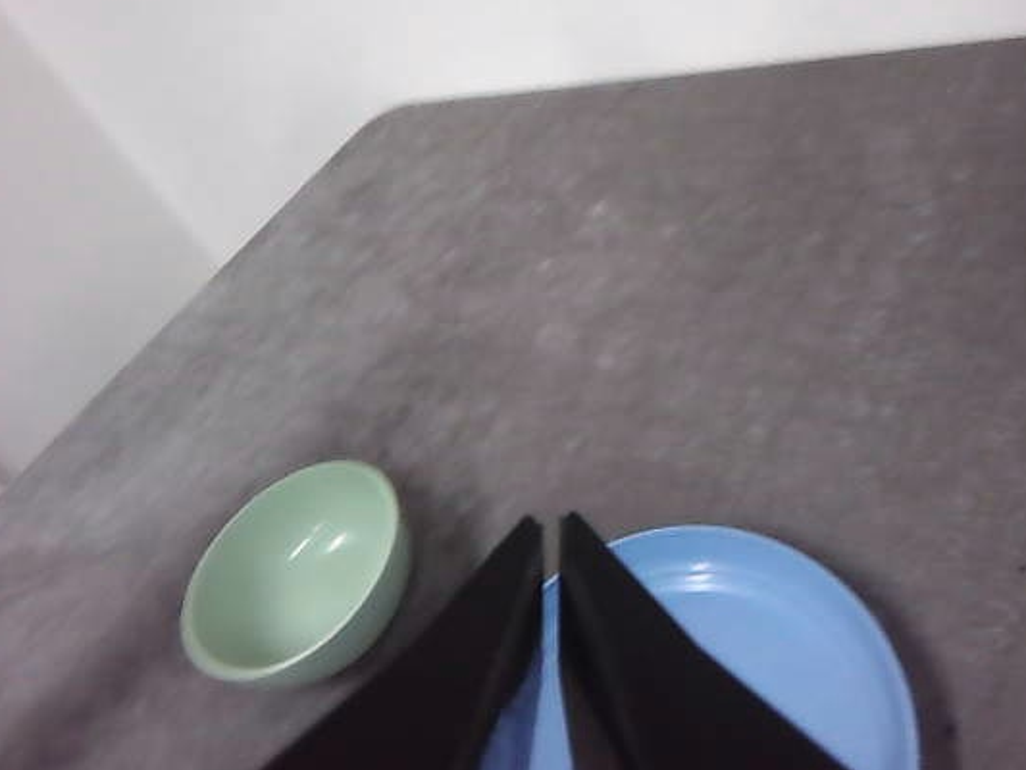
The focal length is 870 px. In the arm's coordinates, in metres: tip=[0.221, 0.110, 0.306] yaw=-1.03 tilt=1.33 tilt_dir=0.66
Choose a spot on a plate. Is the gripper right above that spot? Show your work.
Plate: pixel (765, 647)
Going straight down, the gripper lands: below the image
Gap right in the image ≈ -0.017 m
Gap up in the image ≈ 0.155 m
Image right, in the arm's axes = (cos(yaw), sin(yaw)) = (cos(-1.03), sin(-1.03)) = (0.515, -0.857)
Image up, in the arm's axes = (-sin(yaw), cos(yaw)) = (0.857, 0.515)
Move = gap right × image right + gap up × image up = -0.017 × (0.515, -0.857) + 0.155 × (0.857, 0.515) = (0.124, 0.094) m
New position = tip + move = (0.221, 0.110) + (0.124, 0.094) = (0.345, 0.204) m
Length of the move = √(0.124² + 0.094²) = 0.156 m
Lined up (within 0.02 m)? 0.156 ≥ 0.02, so no
